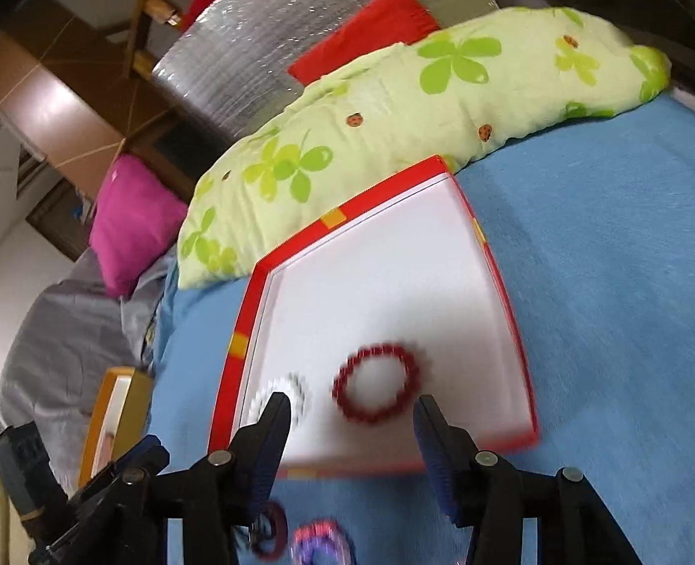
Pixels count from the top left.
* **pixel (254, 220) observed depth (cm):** 40.5
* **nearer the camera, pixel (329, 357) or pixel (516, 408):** pixel (516, 408)
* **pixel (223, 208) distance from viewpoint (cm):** 42.9
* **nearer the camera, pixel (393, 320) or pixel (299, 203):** pixel (393, 320)
